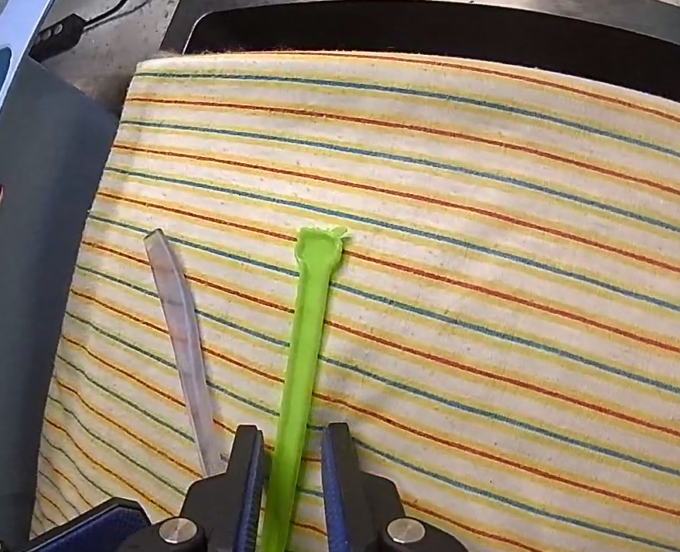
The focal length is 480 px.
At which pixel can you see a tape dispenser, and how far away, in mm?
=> I don't see the tape dispenser anywhere in the frame.
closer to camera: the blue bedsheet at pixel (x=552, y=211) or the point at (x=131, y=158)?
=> I'd need a view that shows the blue bedsheet, and this one doesn't.
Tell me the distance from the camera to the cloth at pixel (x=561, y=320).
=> 102 millimetres
